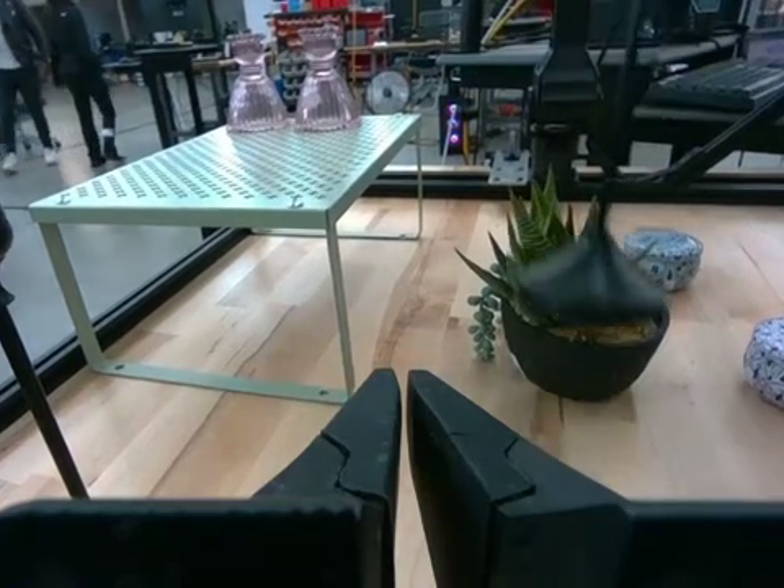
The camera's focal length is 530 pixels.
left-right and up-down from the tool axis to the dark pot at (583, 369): right by 13.3 cm, down by 9.9 cm
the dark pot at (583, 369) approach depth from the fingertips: 19.9 cm
